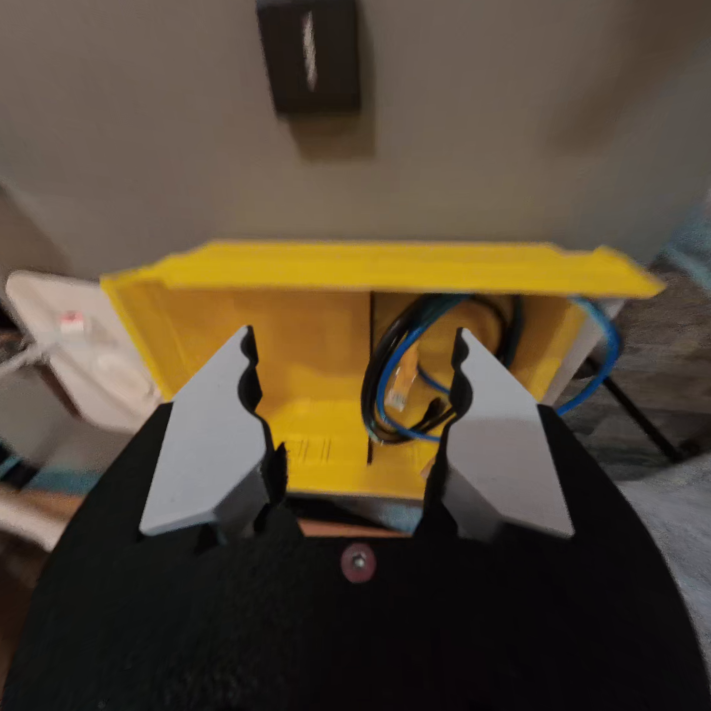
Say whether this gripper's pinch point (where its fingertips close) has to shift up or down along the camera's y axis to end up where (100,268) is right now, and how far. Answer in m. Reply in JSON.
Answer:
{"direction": "up", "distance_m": 0.061}

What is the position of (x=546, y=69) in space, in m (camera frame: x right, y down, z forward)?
(0.109, -0.164, 0.171)

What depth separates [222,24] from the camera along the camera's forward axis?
0.169 meters

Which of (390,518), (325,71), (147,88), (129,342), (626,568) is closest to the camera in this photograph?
(626,568)

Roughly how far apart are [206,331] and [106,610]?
0.222 metres

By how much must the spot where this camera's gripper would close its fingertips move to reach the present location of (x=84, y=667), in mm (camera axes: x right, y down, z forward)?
(-37, 60, -110)

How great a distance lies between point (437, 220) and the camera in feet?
0.734

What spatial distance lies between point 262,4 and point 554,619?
250mm

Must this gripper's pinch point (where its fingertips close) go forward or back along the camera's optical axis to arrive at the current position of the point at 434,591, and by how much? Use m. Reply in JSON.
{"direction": "back", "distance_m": 0.105}

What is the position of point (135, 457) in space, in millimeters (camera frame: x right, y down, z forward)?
(-52, 24, 70)

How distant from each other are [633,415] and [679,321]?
0.453 meters

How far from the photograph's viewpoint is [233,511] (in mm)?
64

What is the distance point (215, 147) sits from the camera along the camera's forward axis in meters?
0.205

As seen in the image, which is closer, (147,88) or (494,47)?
(494,47)

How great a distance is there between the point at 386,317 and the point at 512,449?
0.207m

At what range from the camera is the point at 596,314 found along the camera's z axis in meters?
0.195

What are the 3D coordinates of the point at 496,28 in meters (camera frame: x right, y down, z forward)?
(0.077, -0.179, 0.163)

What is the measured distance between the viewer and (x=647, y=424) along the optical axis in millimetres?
801

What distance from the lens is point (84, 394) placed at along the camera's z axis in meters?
0.371

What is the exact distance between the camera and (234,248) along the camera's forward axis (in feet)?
0.701

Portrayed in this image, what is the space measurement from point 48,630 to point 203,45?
26.2 centimetres

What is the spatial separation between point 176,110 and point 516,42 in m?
0.208

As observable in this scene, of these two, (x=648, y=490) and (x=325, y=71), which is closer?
(x=325, y=71)

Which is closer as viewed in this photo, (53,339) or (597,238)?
(597,238)

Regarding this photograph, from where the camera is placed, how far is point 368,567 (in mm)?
50

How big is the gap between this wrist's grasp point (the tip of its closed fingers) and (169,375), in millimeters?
144

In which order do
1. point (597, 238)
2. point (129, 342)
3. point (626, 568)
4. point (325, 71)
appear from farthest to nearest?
point (129, 342) → point (597, 238) → point (325, 71) → point (626, 568)
